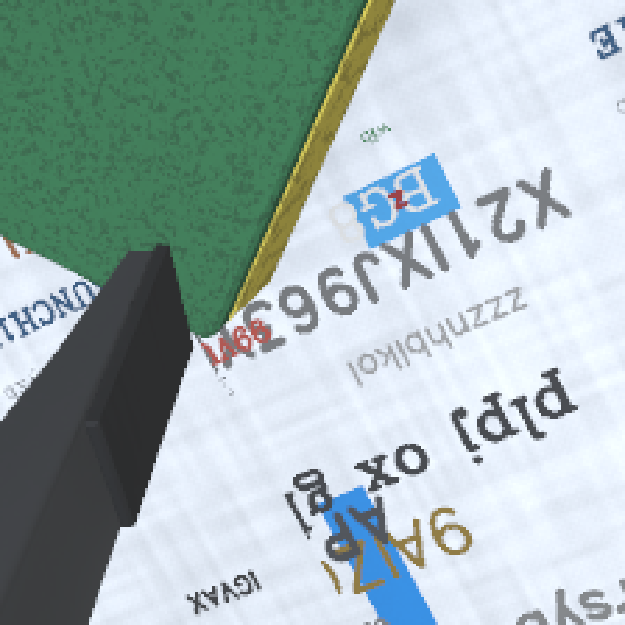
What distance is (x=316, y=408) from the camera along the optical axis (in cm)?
23.1

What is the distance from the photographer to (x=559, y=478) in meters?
0.220

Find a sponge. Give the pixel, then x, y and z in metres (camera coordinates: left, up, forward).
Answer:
(177, 12), at (0.024, 0.053, 0.175)

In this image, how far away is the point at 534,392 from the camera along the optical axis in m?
0.215

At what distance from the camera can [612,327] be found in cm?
20.4

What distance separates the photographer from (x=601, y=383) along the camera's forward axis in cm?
20.9

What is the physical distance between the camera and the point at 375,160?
0.207 metres

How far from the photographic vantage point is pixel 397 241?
0.212m
